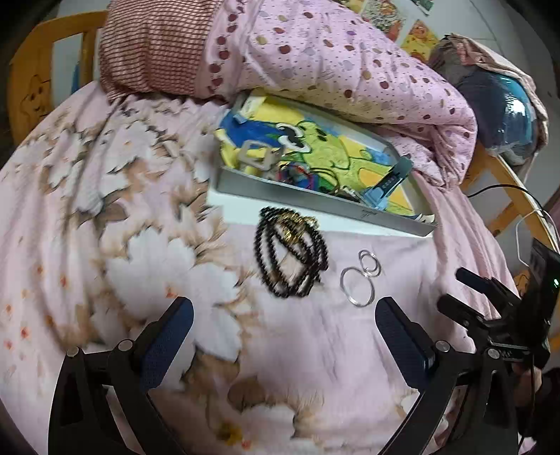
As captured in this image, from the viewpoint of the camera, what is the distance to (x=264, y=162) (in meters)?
0.225

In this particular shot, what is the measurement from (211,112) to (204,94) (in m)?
0.049

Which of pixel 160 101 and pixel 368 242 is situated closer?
pixel 368 242

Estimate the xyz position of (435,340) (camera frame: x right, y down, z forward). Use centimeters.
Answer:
(19.4, 13.8, 19.3)

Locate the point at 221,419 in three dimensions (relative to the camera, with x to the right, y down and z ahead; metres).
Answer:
(-0.037, 0.118, 0.091)

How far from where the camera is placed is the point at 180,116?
0.970 feet

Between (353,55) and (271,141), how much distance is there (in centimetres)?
22.5

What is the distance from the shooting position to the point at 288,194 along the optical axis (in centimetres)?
23.1

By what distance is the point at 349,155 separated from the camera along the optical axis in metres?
0.379

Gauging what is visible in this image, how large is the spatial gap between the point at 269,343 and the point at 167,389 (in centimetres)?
8.4

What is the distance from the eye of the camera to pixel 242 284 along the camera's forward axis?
0.171m

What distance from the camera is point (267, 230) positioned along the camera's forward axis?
0.212m

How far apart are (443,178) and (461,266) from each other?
0.896 feet

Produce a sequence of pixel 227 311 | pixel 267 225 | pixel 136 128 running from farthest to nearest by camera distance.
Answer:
pixel 136 128 → pixel 267 225 → pixel 227 311

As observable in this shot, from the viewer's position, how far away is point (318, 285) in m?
0.193

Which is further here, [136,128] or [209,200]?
[136,128]

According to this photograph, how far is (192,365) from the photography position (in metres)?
0.118

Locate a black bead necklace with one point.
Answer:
[291,253]
